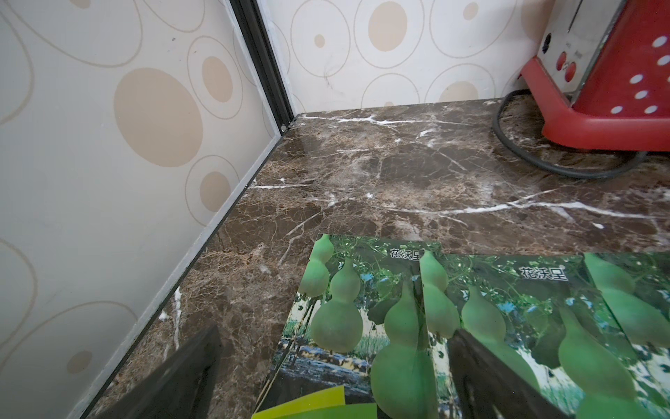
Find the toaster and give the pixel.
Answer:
(617, 123)

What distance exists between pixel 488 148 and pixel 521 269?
0.492ft

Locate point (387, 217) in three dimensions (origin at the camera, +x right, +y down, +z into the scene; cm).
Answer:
(5.7, 0.8, 23.8)

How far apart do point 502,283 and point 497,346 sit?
0.044 m

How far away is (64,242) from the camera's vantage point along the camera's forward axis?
210 mm

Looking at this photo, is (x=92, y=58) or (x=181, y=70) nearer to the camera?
(x=92, y=58)

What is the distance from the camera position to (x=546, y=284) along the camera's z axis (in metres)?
0.165

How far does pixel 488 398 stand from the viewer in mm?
72

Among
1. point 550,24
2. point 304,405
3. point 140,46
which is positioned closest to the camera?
point 304,405

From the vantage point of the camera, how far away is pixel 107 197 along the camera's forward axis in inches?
9.35

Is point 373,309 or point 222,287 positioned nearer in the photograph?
point 373,309

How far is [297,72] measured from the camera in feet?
1.432

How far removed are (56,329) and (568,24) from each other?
1.842 ft

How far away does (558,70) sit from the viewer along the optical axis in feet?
0.811

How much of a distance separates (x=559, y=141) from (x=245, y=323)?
1.105 ft

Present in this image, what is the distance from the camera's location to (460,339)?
0.284 feet

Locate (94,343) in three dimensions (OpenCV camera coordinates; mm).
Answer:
(-237, 125, 233)

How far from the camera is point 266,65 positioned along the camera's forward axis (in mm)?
418
